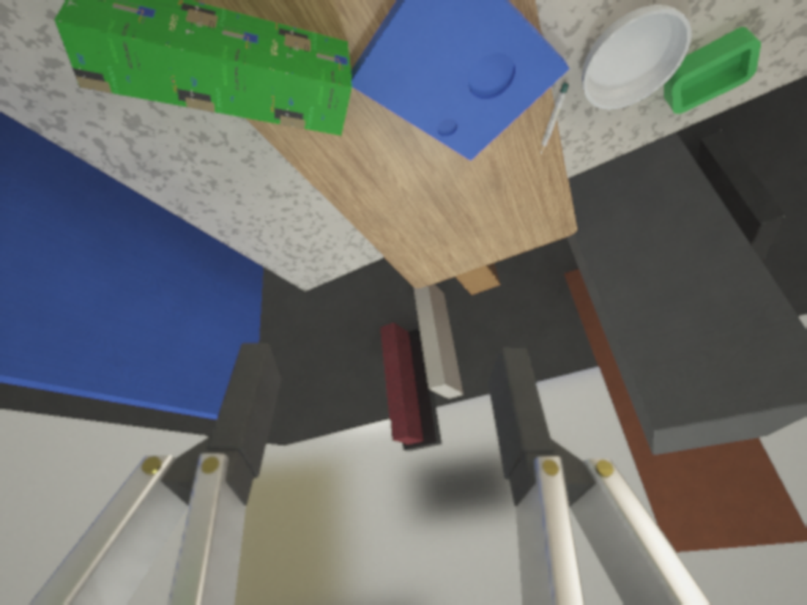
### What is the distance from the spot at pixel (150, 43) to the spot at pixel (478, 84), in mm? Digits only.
283

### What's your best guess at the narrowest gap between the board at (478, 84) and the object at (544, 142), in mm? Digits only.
19

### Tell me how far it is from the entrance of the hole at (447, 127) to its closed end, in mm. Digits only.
4

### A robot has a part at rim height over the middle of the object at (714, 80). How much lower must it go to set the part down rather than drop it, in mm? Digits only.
15

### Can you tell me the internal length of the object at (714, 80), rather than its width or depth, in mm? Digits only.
60

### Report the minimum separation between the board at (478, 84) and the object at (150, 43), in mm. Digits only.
6

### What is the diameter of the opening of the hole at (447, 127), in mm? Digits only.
22

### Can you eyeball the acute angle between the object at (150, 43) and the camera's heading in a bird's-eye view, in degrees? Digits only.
68

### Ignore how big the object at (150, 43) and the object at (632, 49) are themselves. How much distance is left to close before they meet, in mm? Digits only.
229

